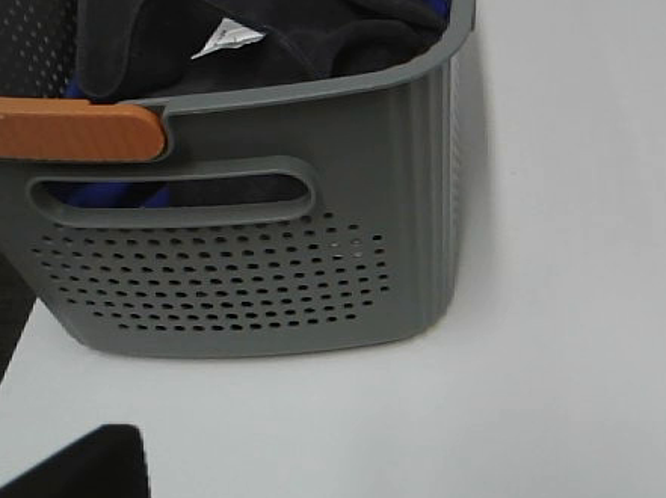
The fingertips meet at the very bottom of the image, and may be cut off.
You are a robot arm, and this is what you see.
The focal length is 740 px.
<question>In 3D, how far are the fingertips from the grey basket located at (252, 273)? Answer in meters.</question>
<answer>The gap is 0.266 m.</answer>
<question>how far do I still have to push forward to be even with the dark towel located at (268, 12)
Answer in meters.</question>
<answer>0.398 m more.</answer>
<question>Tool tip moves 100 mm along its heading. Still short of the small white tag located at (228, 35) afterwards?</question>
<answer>Yes</answer>
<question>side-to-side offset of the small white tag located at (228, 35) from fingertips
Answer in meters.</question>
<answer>It comes to 0.115 m to the left.</answer>
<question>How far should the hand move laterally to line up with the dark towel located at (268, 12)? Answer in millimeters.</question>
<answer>Best guess: 105 mm to the left.</answer>
